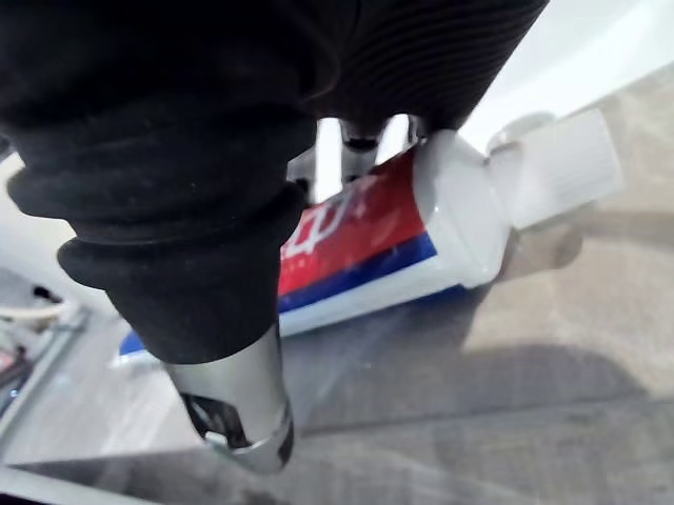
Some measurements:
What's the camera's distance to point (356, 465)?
117 millimetres
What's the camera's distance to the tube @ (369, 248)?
99 millimetres
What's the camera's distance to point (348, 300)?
105 millimetres
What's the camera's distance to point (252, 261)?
66 millimetres
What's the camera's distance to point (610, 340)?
96 millimetres
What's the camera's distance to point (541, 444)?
94 millimetres
